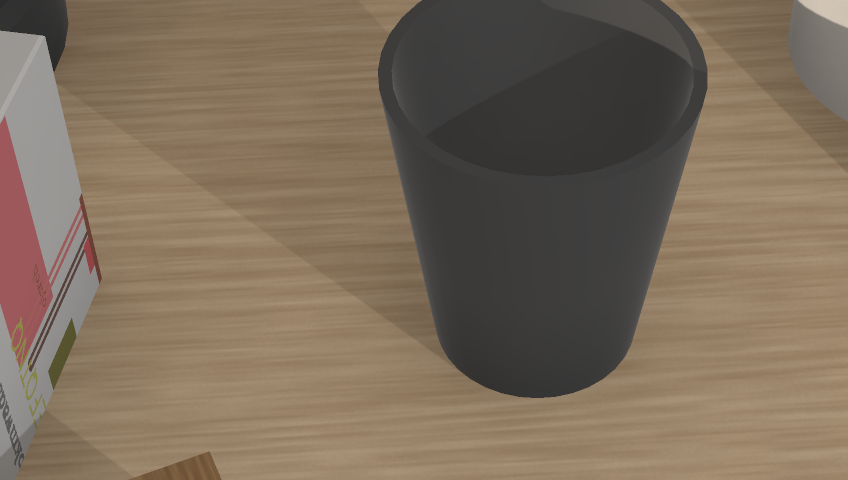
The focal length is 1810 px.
* **larger camera distance pixel (838, 285) or pixel (684, 55):** Pixel (838, 285)
* **sensor-to-pixel (747, 260) distance:** 46.2 cm
* **depth to the cup near (540, 108):** 43.5 cm
* **estimated depth of pixel (63, 294):** 43.6 cm
* **depth at pixel (331, 283):** 46.0 cm
